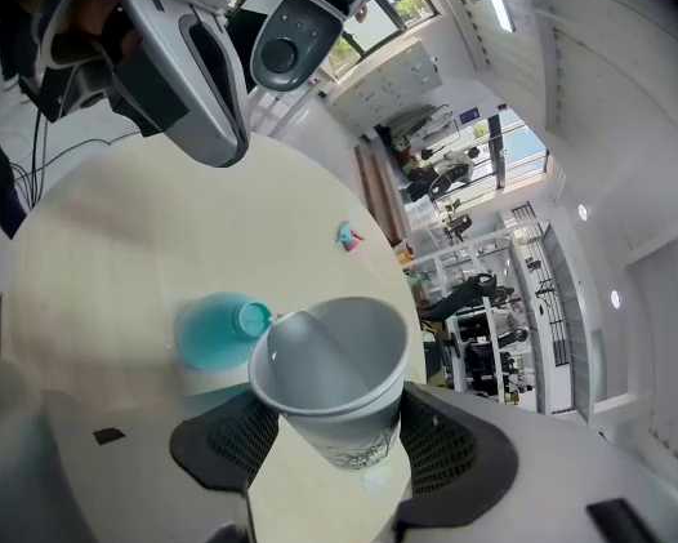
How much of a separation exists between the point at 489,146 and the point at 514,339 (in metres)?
4.77

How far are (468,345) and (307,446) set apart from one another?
2.61 meters

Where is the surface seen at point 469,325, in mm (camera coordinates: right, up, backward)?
(2221, -878, -2858)

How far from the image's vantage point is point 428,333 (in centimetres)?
129.2

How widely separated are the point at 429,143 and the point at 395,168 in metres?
1.04

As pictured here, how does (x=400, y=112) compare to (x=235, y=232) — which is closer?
(x=235, y=232)

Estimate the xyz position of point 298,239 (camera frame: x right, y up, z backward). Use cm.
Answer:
(-7.7, 6.2, -36.5)

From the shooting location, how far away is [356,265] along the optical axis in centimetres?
49.2

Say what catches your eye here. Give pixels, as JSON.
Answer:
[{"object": "teal container", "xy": [215, 332]}, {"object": "cup", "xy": [335, 372]}]

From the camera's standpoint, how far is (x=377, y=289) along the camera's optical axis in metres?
0.53

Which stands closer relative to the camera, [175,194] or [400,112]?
[175,194]

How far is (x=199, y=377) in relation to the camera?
0.563ft

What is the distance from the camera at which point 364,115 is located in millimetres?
2998

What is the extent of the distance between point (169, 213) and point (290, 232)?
200 mm

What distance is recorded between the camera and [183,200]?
0.22m

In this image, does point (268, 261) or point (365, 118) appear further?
point (365, 118)

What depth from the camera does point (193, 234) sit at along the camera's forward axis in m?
0.22

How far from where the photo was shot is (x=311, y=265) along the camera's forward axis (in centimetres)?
37.0
